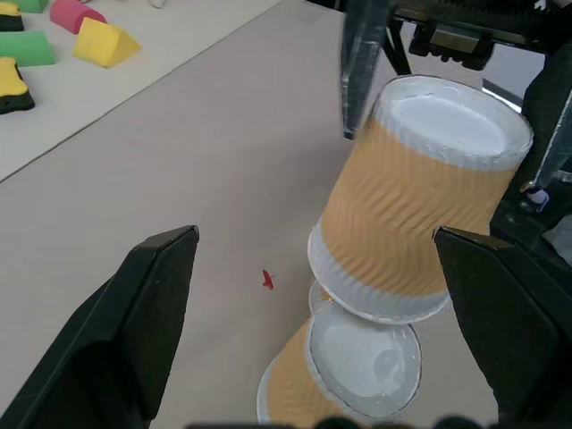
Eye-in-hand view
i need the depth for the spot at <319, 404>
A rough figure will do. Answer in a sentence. The estimated depth of the spot at <319, 404> from the camera is 5 in.
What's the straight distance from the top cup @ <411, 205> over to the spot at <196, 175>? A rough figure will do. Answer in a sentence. The distance of the top cup @ <411, 205> from the spot at <196, 175> is about 9 in.
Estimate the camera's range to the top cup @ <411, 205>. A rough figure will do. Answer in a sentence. From the viewpoint of this photo, the top cup @ <411, 205> is 5 in away.
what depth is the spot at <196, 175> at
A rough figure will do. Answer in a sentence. As far as I can tell, the spot at <196, 175> is 12 in from the camera.
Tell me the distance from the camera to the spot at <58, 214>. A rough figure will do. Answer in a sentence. The spot at <58, 214> sits 10 in from the camera.
